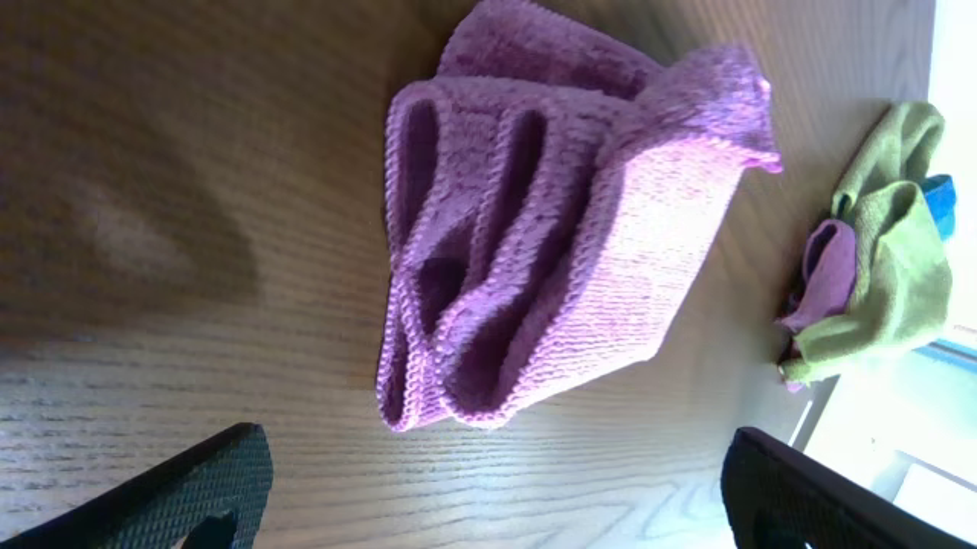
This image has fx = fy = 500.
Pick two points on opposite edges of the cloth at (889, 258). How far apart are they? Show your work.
Physical span ≈ 26.5 cm
Edges: (858, 361), (934, 109)
Span in the image = √((934 - 858)² + (361 - 109)²) = 263 px
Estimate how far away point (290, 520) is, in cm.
15.2
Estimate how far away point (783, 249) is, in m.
0.414
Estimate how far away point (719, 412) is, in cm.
46.5
